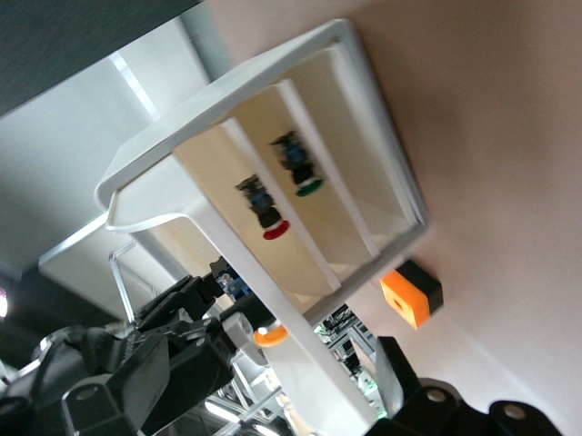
**Which of the spot at pixel (242, 169) and the spot at pixel (392, 87) is the camera farther from?**
The spot at pixel (242, 169)

**I need to know which is nearer the camera, the spot at pixel (455, 290) or the spot at pixel (437, 141).**
The spot at pixel (437, 141)

**Estimate depth: the spot at pixel (544, 30). No need to be exact.**
21 centimeters

**How far is the spot at pixel (396, 282) from where the picture was taken? No need to be exact.**
59 centimeters

**If I'm looking through this camera, how far away is the spot at pixel (490, 195)? No need to be exact.**
34 centimeters

